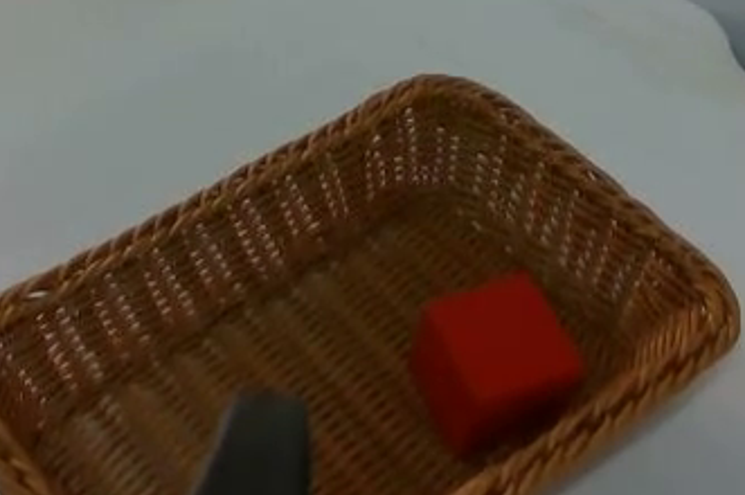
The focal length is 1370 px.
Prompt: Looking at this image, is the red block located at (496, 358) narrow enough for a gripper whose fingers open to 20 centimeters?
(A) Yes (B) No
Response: A

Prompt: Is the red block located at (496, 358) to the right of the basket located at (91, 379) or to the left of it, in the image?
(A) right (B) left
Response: A

